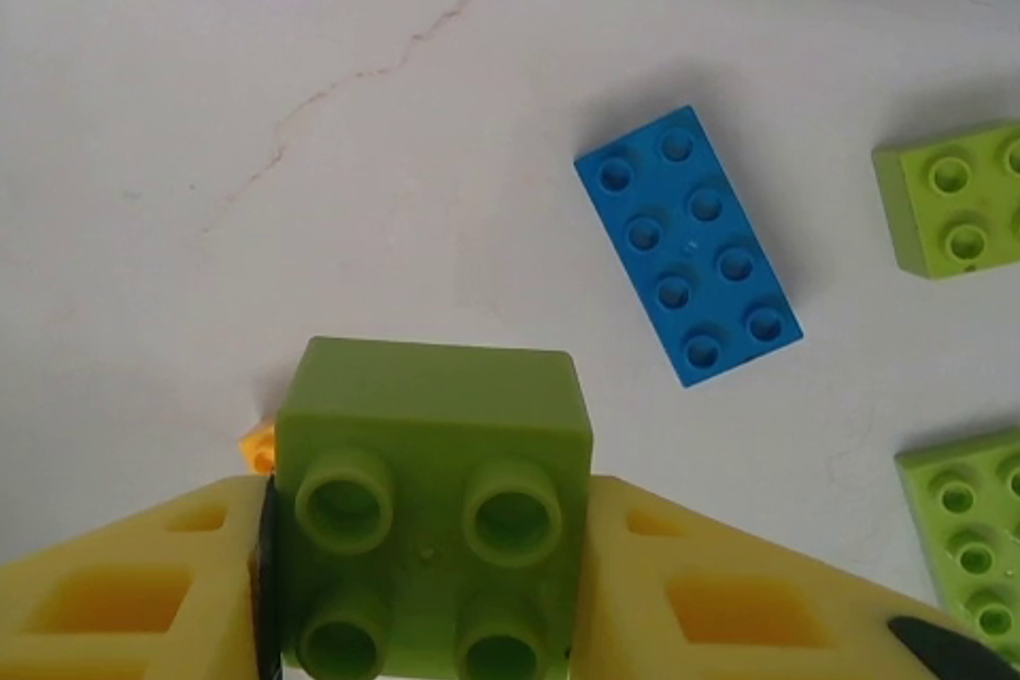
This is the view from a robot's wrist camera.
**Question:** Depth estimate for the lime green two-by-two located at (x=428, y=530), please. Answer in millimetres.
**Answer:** Close to 84 mm.

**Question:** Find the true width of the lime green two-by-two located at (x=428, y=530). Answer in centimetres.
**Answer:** My estimate is 3.0 cm.

